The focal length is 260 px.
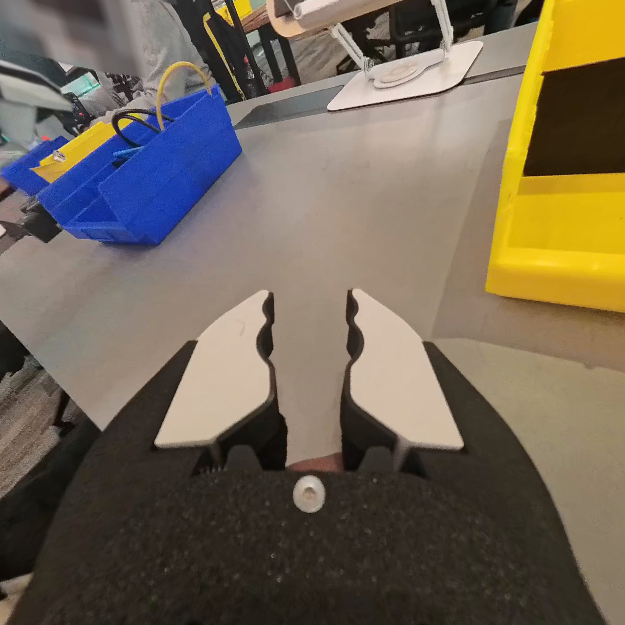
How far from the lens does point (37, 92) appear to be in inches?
10.75

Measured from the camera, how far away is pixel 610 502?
0.115m

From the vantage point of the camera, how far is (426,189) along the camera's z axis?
0.272m

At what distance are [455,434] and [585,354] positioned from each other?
14.6cm

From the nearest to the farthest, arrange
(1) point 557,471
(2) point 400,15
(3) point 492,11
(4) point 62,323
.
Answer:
(1) point 557,471 < (4) point 62,323 < (3) point 492,11 < (2) point 400,15

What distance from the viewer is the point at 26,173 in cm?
108.8

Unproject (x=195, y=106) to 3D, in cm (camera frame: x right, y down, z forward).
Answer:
(-18.2, -31.9, 40.6)

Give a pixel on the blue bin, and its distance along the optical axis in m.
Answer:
[169, 175], 0.394 m

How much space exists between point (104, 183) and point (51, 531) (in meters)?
0.400

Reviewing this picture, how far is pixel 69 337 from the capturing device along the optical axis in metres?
0.342

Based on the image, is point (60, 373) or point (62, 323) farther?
point (62, 323)

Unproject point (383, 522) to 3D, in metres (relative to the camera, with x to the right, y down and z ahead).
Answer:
(0.012, 0.037, 0.046)

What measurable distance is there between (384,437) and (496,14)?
2.174m

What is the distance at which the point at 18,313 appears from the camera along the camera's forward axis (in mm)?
440

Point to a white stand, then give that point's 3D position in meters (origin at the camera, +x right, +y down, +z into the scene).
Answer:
[406, 81], at (0.153, -0.378, 0.428)

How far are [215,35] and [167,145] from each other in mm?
1102

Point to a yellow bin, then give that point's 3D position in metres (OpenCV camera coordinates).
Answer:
[558,236], at (0.178, -0.055, 0.191)

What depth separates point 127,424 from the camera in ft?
0.213

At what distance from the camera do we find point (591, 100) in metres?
0.176
